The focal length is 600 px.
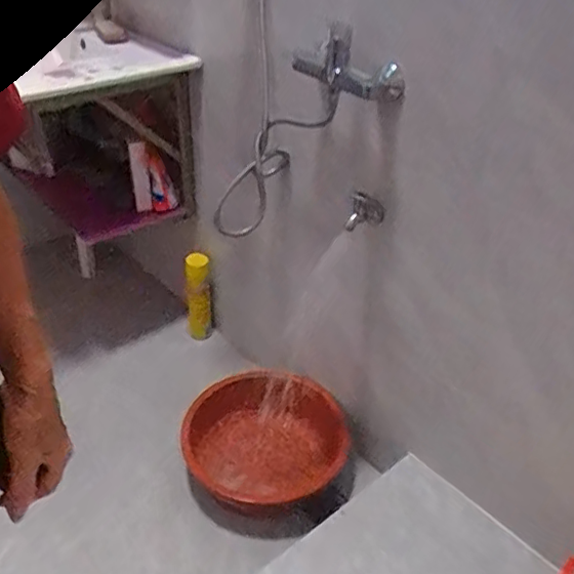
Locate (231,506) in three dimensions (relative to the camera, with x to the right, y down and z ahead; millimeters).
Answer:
(-125, 493, 1352)

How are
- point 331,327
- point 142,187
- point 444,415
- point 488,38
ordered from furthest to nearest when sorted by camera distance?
point 142,187 → point 331,327 → point 444,415 → point 488,38

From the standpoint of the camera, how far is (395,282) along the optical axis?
1.206m

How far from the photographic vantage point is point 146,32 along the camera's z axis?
1522 millimetres

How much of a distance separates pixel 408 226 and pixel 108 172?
2.797 feet

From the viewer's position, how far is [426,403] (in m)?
1.290

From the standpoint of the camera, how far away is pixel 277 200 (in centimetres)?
140.0

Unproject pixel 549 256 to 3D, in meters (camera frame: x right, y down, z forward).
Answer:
(0.408, -0.047, 0.936)

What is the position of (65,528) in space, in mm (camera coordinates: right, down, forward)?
(-459, 499, 1246)

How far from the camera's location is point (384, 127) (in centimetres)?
104.2

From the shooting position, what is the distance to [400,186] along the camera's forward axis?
105.7 cm

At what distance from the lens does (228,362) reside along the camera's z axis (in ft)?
5.645

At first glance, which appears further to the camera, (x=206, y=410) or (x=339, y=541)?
(x=206, y=410)

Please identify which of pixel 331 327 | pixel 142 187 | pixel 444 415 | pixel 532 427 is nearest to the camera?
pixel 532 427

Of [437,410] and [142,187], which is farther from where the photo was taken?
[142,187]

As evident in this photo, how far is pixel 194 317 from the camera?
1747 millimetres

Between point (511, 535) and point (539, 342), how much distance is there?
0.416 metres

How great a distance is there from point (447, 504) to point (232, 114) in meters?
0.959

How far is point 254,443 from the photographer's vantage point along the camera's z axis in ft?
4.661

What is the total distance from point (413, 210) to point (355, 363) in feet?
1.524

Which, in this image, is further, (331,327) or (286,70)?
(331,327)

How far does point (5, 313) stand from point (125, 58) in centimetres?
127.5

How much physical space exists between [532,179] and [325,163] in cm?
43.4
